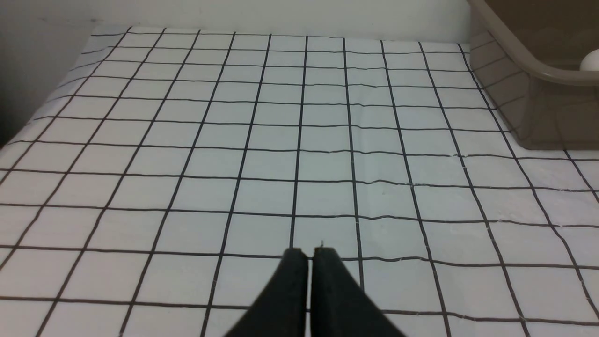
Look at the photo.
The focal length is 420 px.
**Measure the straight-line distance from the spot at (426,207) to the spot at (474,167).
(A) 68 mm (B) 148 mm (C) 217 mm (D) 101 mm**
(A)

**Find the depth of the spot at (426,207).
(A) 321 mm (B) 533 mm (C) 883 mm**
(A)

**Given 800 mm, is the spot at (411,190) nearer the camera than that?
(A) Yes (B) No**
(A)

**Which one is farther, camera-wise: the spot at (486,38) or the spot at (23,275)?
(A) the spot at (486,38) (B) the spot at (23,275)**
(A)

